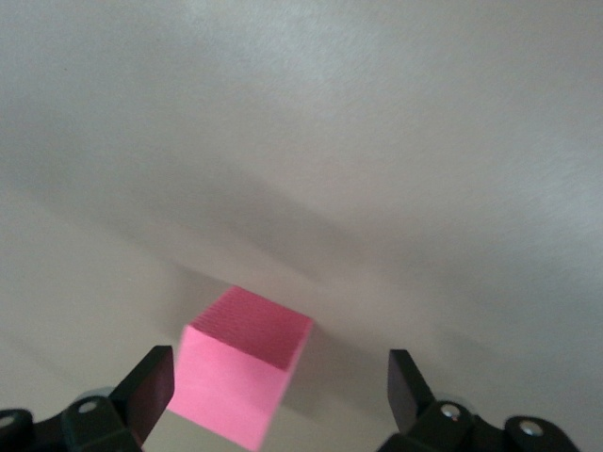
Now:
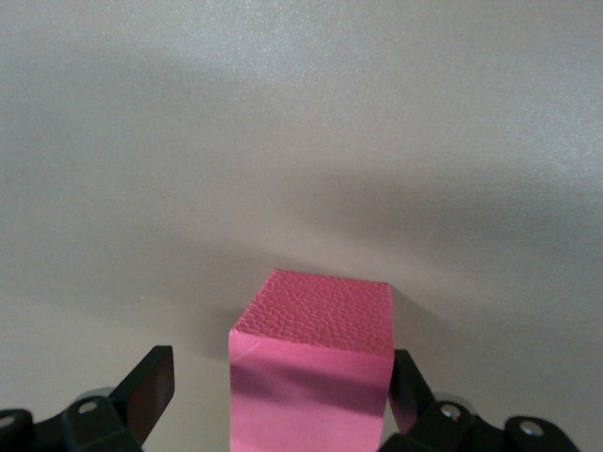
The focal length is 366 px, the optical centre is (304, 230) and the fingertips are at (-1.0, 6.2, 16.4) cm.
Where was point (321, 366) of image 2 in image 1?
[242, 368]
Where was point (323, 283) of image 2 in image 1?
[265, 306]
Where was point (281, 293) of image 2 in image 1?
[232, 305]
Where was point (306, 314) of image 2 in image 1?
[244, 327]
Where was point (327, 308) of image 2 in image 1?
[260, 325]
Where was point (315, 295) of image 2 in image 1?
[255, 313]
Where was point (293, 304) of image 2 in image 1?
[237, 317]
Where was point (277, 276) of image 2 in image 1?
[234, 291]
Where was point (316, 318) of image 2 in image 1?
[249, 331]
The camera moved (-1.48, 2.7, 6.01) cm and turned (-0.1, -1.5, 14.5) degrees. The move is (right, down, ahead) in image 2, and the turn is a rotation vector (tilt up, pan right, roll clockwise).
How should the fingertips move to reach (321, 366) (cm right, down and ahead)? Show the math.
Match in image 1: (242, 368)
Lens distortion: small
Corrected for the turn = (242, 368) rotated by (0.1, 1.5, -14.5) degrees = (288, 377)
Disparity in x = 288 - 321 = -33 px
Pixels from centre = 288 - 304 = -16 px
Depth = (focal length × move right - pixels from centre × move ahead) / disparity = (366 × (-1.48) - (-16) × 6.01) / (-33) = (-541.68 - (-96.16)) / (-33) = -445.52 / (-33) = 13.5 cm
Right of the camera = (x - centre x) × depth / focal length = (321 - 304) × 13.5 / 366 = 0.6 cm
Down from the camera = (y - centre y) × depth / focal length = (366 - 230) × 13.5 / 366 = 5.0 cm
Offset = (right, down, depth) - fingertips = (0.6, 5.0, 13.5) - (-1.0, 6.2, 16.4) = (1.6, -1.2, -2.9) cm
Would closing now pinch that exact spot? maybe
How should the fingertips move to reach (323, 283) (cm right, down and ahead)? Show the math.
Match in image 1: (265, 306)
Lens distortion: small
Corrected for the turn = (265, 306) rotated by (0.1, 1.5, -14.5) degrees = (295, 311)
Disparity in x = 295 - 323 = -28 px
Pixels from centre = 295 - 304 = -9 px
Depth = (focal length × move right - pixels from centre × move ahead) / disparity = (366 × (-1.48) - (-9) × 6.01) / (-28) = (-541.68 - (-54.09)) / (-28) = -487.59 / (-28) = 17.4 cm
Right of the camera = (x - centre x) × depth / focal length = (323 - 304) × 17.4 / 366 = 0.9 cm
Down from the camera = (y - centre y) × depth / focal length = (283 - 230) × 17.4 / 366 = 2.5 cm
Offset = (right, down, depth) - fingertips = (0.9, 2.5, 17.4) - (-1.0, 6.2, 16.4) = (1.9, -3.7, 1.0) cm
Would closing now pinch that exact spot? no
